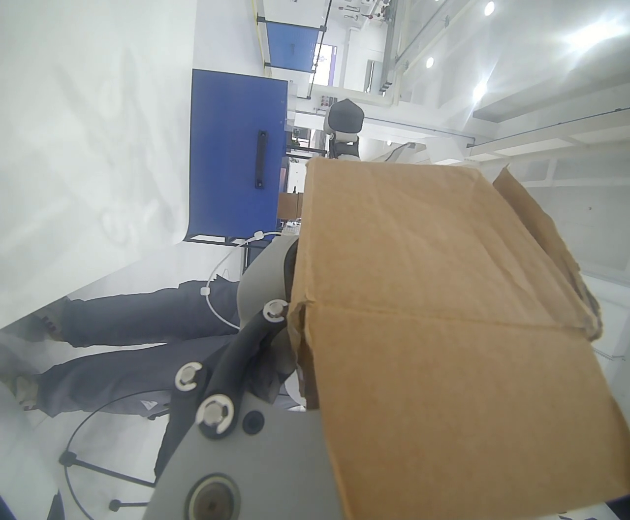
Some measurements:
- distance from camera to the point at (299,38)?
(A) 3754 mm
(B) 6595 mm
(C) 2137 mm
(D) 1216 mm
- A
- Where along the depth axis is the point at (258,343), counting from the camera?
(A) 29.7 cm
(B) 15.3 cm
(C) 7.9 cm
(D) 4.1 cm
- C
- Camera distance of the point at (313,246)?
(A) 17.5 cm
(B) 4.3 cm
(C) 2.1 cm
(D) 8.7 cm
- D
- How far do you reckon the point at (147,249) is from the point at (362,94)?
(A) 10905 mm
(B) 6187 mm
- B
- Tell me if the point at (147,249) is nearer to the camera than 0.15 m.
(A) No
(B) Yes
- A
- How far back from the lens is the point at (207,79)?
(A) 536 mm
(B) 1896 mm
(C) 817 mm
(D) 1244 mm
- A
